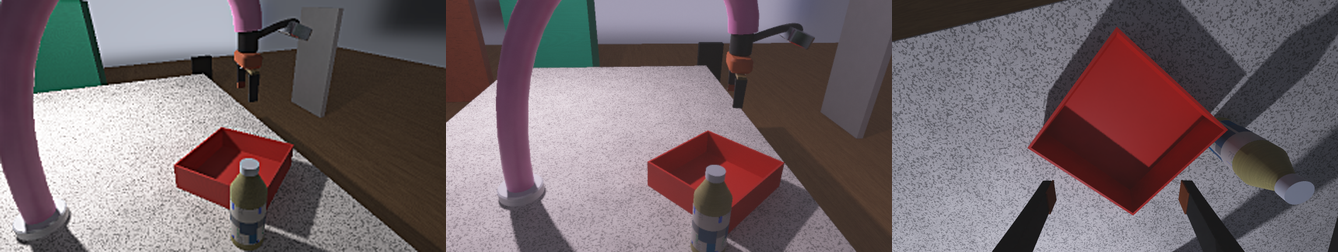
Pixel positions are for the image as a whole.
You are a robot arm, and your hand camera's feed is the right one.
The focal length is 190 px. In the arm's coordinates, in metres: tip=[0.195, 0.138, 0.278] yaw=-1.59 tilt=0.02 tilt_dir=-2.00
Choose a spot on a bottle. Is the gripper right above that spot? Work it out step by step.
Bottle: at (1261, 162)
Where the gripper would land: (1114, 111)
Offset right in the image ≈ 0.172 m
Offset up in the image ≈ -0.029 m
Image right, in the arm's axes = (cos(yaw), sin(yaw)) = (cos(-1.59), sin(-1.59)) = (-0.019, -1.000)
Image up, in the arm's axes = (-sin(yaw), cos(yaw)) = (1.000, -0.019)
Move = offset right · image right + offset up · image up = 0.172 · (-0.019, -1.000) + (-0.029) · (1.000, -0.019) = (-0.032, -0.171) m
New position = tip + move = (0.195, 0.138) + (-0.032, -0.171) = (0.163, -0.033) m
Distance to move = √((-0.032)² + (-0.171)²) = 0.174 m
Lined up (within 0.02 m)? 0.174 ≥ 0.02, so no
